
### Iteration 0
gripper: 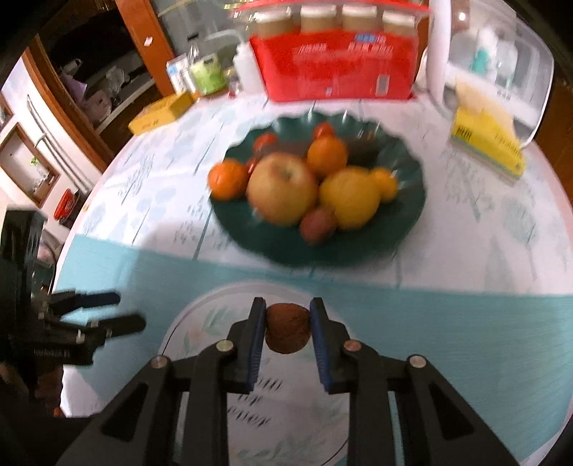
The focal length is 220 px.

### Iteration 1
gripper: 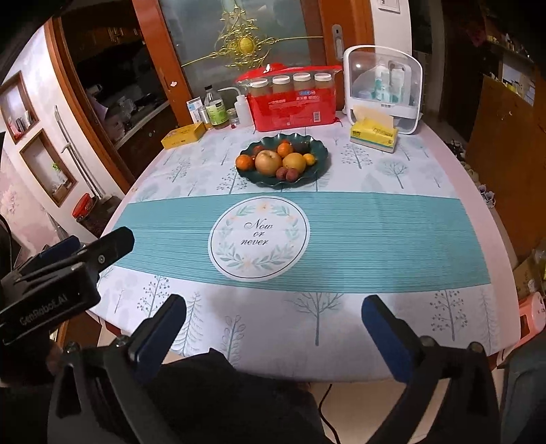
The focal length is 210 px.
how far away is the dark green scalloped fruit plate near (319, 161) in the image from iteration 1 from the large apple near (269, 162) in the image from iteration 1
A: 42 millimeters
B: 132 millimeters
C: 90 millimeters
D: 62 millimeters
B: 132 millimeters
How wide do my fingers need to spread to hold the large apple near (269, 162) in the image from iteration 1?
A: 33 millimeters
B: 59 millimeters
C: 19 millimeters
B: 59 millimeters
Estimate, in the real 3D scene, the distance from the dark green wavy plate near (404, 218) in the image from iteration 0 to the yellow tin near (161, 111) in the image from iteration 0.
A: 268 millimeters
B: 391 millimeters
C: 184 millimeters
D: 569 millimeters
D: 569 millimeters
